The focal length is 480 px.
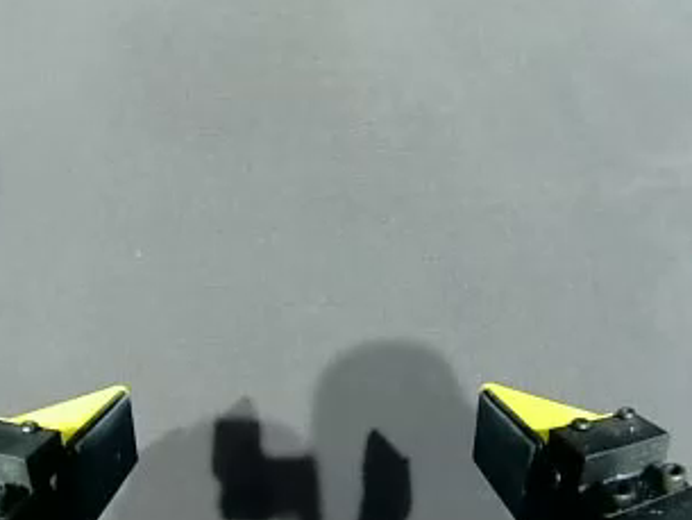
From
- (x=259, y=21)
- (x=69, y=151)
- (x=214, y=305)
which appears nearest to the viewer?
(x=214, y=305)

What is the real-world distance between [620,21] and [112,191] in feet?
1.41

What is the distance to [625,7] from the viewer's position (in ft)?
1.15

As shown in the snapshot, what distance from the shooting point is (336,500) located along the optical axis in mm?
202

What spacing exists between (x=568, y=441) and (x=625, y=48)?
0.38 metres

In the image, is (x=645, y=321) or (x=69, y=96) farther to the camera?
(x=69, y=96)

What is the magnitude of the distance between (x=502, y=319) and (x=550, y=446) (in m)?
0.16

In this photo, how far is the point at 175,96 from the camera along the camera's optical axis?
0.27 m

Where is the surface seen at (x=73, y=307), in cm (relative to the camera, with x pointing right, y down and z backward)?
(-14.1, 2.7, -22.1)

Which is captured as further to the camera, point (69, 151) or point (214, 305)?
point (69, 151)

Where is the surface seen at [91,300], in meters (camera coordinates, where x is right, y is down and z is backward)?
(-0.131, 0.023, -0.224)

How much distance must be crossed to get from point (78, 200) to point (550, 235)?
270 millimetres

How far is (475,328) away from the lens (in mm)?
237

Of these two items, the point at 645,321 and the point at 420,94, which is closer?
the point at 645,321

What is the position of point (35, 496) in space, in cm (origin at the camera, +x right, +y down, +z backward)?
(-5.0, 4.1, -6.1)

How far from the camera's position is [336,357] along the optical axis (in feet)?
0.74

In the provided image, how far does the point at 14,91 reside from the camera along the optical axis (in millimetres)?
266

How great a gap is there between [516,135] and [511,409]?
22.3 centimetres

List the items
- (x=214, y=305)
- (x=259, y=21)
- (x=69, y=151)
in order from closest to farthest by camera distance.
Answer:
(x=214, y=305) → (x=69, y=151) → (x=259, y=21)

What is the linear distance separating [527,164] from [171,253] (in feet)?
0.69

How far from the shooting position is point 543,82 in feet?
0.99

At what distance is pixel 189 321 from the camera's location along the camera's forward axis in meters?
0.23

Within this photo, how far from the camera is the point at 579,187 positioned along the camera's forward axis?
10.70 inches
